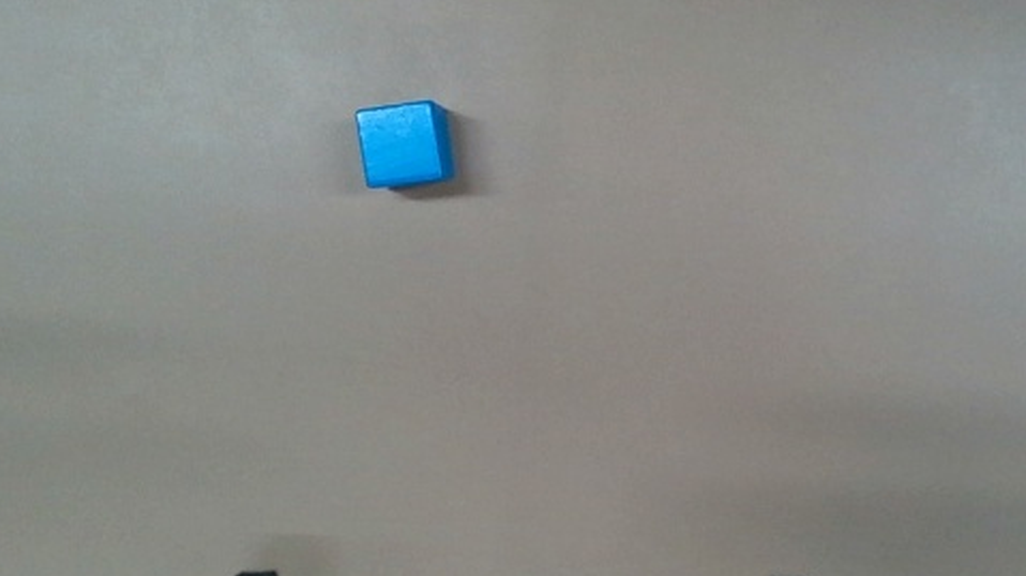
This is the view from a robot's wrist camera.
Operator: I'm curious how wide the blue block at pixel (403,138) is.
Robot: about 5.4 cm
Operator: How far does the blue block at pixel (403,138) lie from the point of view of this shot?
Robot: about 52.3 cm
